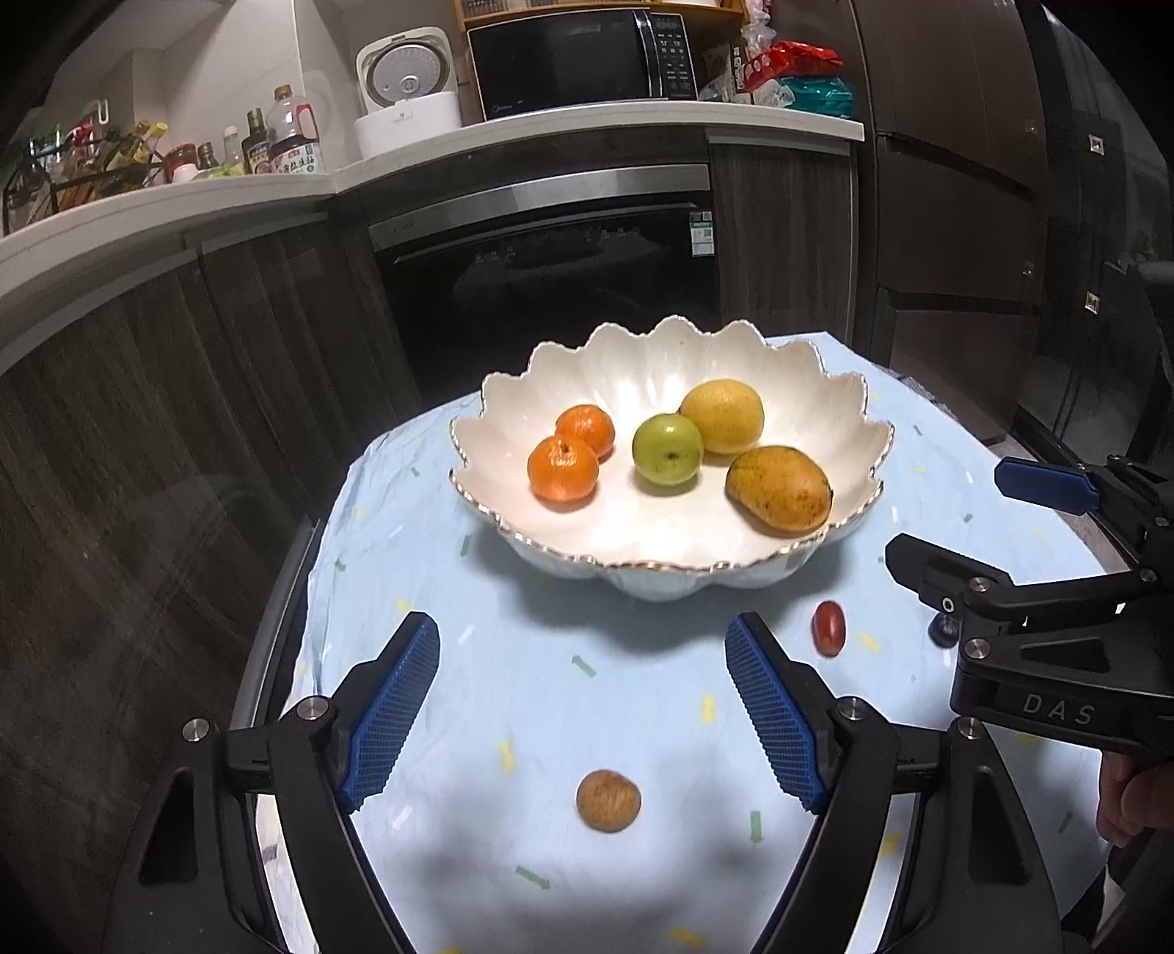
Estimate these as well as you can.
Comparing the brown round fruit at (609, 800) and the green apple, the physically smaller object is the brown round fruit.
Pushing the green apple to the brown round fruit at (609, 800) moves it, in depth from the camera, closer
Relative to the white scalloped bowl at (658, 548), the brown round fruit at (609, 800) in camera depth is closer.
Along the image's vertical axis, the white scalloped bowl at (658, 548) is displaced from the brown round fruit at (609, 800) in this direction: up.
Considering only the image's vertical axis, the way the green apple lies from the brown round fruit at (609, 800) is up.
